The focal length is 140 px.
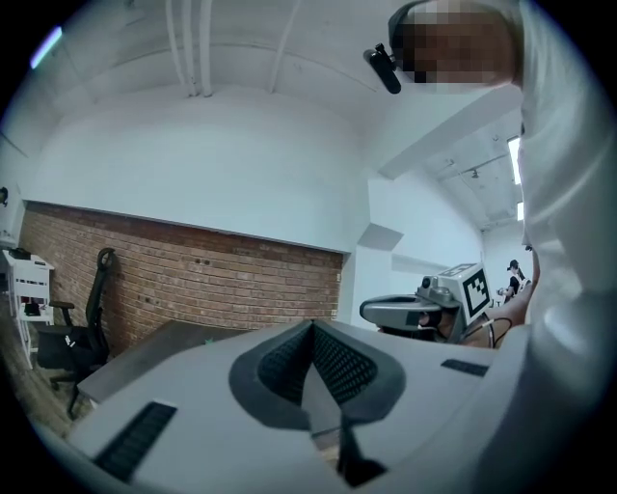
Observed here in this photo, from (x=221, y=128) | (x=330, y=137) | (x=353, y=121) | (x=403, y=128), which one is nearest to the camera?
(x=403, y=128)

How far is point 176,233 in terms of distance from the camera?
2.770 ft

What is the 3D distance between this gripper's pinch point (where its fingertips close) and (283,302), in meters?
1.031

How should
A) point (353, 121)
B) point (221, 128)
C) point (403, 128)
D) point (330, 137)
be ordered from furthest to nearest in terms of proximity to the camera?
point (353, 121)
point (330, 137)
point (221, 128)
point (403, 128)

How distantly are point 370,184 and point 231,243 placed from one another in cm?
116.2

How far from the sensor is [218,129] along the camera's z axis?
35.86 inches

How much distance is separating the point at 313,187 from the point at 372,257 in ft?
2.457

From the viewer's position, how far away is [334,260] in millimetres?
1247

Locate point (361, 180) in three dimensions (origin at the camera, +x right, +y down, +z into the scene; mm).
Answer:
(438, -568, 1138)

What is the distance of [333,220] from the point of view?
1142 mm

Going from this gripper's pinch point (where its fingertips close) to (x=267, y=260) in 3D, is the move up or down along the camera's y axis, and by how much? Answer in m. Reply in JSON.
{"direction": "down", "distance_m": 0.040}

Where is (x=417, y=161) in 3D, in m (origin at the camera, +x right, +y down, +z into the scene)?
(0.879, -0.699, 0.918)

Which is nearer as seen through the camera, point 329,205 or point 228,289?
point 228,289

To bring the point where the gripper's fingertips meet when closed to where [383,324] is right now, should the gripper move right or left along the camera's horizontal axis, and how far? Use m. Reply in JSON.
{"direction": "right", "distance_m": 0.095}

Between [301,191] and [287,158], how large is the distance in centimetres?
32.2

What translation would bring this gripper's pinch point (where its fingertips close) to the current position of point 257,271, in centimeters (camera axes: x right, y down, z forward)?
(-38.5, 12.3, 91.1)

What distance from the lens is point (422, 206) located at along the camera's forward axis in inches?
66.29

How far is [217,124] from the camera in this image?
91.1cm

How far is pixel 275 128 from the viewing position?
3.584 feet

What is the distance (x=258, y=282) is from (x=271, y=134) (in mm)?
1250

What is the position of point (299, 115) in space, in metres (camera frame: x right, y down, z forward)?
(-0.107, -1.391, 1.216)

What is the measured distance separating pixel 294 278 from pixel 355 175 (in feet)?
3.660

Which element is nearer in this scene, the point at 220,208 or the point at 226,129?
the point at 220,208

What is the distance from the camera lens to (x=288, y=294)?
1075 millimetres

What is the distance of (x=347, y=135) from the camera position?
1395 mm

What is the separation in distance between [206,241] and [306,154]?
3.525 ft

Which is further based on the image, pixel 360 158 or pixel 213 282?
pixel 360 158
